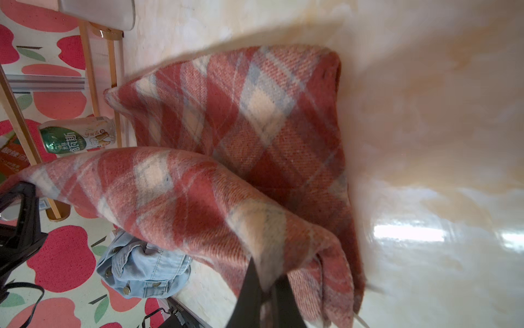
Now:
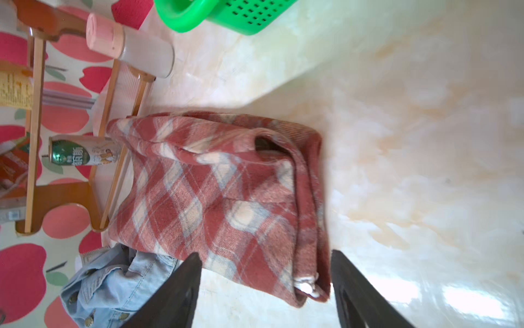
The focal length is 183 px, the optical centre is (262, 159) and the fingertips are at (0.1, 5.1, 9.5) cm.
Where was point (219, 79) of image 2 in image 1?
[186, 10]
